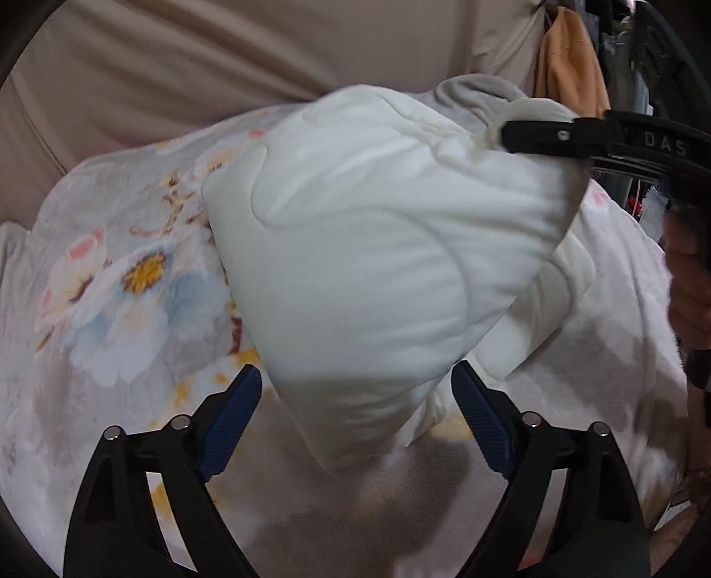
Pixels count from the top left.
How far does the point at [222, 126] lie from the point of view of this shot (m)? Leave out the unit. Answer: 0.429
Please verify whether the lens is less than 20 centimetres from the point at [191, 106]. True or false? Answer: False
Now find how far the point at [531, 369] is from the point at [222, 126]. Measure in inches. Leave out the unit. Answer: 24.2
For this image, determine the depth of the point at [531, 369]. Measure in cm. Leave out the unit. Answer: 17.5
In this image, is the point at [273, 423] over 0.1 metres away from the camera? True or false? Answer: True
